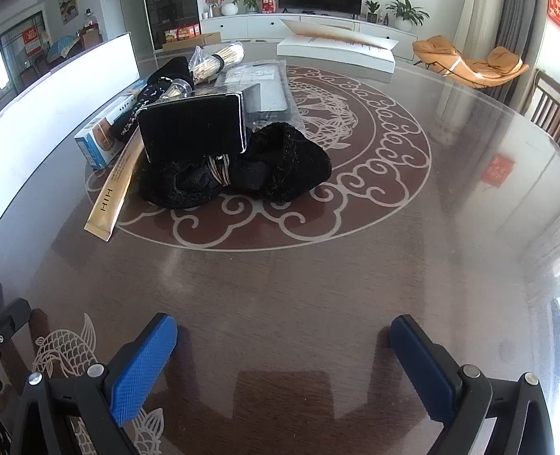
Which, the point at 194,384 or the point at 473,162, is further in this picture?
the point at 473,162

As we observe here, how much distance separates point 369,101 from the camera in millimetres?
256

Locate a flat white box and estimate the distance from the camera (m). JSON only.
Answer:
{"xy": [337, 48], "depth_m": 0.344}

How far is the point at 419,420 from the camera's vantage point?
3.12 inches

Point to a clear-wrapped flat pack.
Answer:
(265,87)

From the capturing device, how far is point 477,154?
0.208m

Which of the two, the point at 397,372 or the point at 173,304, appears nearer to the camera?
the point at 397,372

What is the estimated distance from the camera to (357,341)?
107 mm

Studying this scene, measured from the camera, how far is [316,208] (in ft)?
0.510

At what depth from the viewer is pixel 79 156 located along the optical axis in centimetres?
21.4

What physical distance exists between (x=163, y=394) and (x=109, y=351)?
4.0 cm

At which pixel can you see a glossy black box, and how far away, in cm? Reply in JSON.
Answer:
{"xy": [193, 127], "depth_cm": 11.6}

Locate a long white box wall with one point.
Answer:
[30,124]

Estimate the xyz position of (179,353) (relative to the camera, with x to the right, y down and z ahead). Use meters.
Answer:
(-0.048, 0.059, 0.103)

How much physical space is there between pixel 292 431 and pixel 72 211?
222 millimetres

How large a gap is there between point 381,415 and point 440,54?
1.995 m

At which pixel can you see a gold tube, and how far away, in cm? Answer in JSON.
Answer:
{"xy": [113, 195], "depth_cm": 14.9}

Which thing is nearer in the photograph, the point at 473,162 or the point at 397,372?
the point at 397,372

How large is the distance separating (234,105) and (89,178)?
176mm

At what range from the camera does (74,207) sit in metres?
0.164

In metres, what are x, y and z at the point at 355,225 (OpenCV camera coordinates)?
(0.045, -0.002, 0.148)

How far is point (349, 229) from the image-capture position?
0.146 m
